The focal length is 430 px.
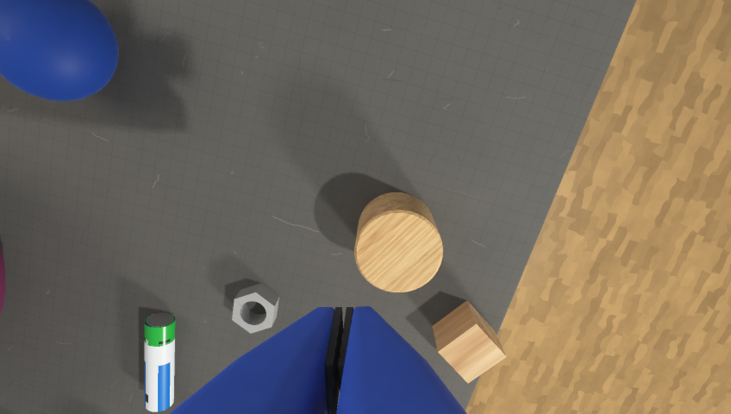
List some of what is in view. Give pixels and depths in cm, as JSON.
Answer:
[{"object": "cylinder", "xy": [397, 243], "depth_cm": 22.8}, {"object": "ball", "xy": [56, 47], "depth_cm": 19.8}, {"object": "block", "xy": [467, 341], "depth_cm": 25.6}, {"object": "nut", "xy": [251, 317], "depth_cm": 28.2}, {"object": "battery", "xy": [159, 361], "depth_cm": 28.1}]

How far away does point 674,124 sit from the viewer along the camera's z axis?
1049 millimetres

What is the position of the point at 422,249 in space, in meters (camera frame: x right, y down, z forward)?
(0.030, 0.023, 0.228)

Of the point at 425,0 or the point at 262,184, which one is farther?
the point at 262,184

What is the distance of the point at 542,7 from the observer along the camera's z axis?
0.233 metres

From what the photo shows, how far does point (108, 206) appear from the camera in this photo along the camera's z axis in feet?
0.891

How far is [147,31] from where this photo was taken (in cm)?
24.3

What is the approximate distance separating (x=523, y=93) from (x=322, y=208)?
13.5 centimetres

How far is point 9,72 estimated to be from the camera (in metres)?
0.200

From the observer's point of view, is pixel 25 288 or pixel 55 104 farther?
pixel 25 288

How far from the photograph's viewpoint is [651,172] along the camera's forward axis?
3.549 feet

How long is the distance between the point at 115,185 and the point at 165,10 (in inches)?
4.28

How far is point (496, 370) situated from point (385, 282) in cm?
116.1

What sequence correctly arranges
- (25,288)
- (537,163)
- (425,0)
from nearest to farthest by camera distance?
(425,0) → (537,163) → (25,288)

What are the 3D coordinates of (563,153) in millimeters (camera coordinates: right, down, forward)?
(116, -32, 253)

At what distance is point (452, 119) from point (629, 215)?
1070 mm

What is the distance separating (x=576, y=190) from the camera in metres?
1.100

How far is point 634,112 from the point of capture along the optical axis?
3.426ft
